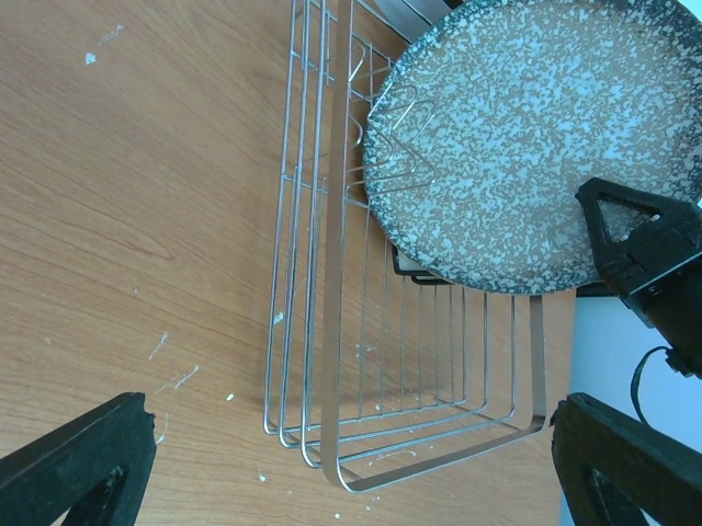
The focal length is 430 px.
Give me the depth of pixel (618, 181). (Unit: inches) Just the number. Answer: 12.8
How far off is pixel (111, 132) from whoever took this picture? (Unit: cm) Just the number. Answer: 27.2
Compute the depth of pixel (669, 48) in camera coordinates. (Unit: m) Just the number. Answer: 0.312
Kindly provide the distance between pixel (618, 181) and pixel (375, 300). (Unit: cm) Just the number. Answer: 23.4
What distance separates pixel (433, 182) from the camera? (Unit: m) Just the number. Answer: 0.393
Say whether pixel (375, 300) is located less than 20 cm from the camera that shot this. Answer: No.
